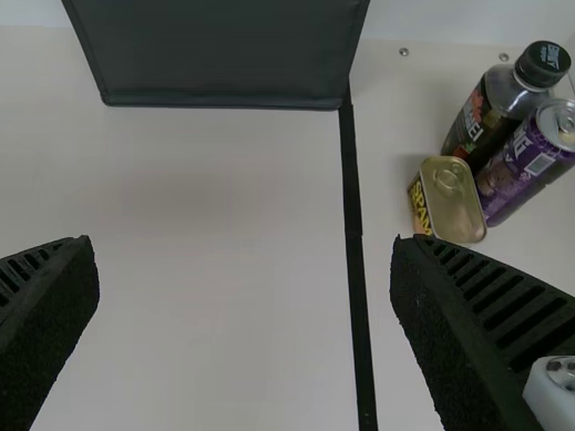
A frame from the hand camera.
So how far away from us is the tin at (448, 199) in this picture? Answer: It's about 447 mm away.
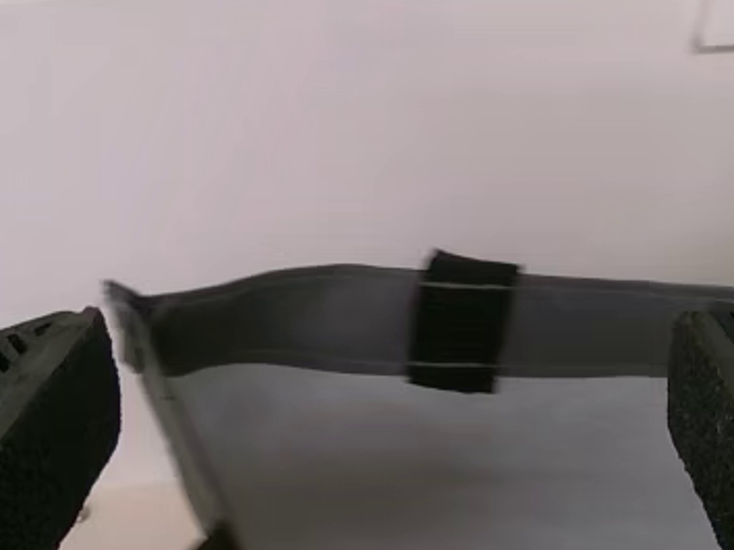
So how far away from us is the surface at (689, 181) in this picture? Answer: It's about 448 mm away.
